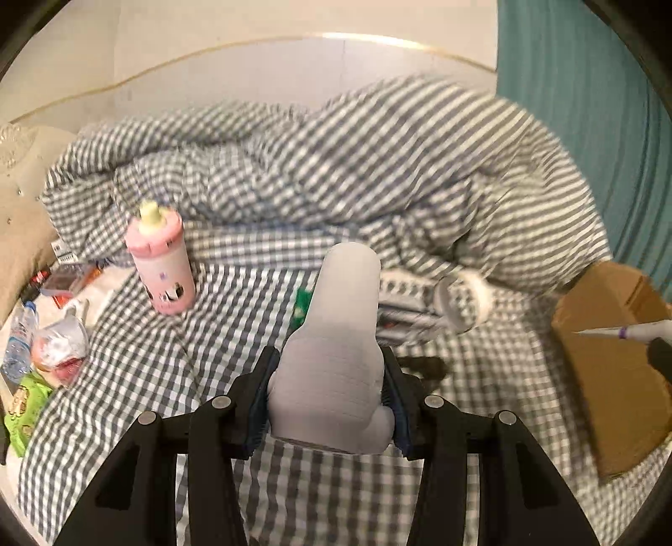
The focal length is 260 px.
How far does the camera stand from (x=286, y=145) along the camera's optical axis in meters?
0.305

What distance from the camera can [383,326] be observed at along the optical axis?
278 mm

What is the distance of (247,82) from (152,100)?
0.582 metres

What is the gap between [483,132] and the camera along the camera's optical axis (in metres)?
0.266

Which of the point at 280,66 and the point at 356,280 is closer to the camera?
the point at 356,280

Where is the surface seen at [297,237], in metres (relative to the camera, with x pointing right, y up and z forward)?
(-0.043, 0.076, 0.384)

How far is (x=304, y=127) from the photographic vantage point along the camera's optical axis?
289mm

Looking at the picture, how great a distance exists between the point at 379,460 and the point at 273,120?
56.5cm

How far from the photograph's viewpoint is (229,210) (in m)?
0.346

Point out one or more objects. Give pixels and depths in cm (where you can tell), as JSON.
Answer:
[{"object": "bunched checked duvet", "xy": [315, 167], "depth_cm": 31.3}, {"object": "plastic bag", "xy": [60, 351]}]

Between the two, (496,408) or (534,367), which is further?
(534,367)

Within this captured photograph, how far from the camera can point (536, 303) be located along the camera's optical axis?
33.6 cm

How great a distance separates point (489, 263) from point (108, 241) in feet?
2.193

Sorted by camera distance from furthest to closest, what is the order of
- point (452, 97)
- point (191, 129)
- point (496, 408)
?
point (191, 129), point (452, 97), point (496, 408)

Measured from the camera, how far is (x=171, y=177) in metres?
0.337

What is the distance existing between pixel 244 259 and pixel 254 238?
3.6cm

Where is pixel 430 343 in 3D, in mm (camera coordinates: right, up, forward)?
(132, -71, 305)

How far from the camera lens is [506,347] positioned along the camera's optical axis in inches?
11.51
